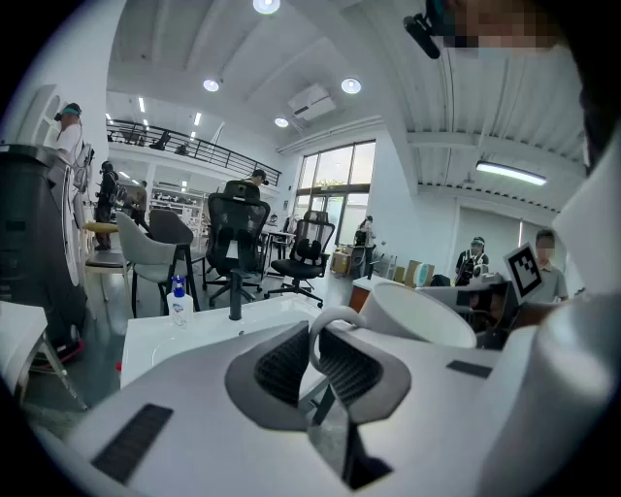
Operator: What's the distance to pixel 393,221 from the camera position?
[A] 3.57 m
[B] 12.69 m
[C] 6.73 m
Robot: A
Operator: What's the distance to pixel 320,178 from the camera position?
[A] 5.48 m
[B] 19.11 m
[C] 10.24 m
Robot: A
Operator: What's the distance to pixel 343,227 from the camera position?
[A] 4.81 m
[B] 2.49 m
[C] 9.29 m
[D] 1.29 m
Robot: A
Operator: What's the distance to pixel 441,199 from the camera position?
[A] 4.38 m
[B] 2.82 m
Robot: B
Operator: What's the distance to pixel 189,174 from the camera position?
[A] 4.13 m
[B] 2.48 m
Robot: A
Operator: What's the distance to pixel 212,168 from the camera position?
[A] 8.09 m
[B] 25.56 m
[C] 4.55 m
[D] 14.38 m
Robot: C
